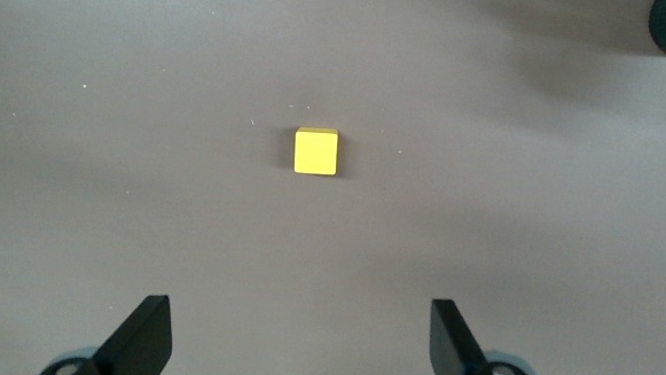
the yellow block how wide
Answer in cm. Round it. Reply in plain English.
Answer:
Side to side, the width of the yellow block is about 5 cm.
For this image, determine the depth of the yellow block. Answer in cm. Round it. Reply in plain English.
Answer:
The yellow block lies at roughly 53 cm from the camera.
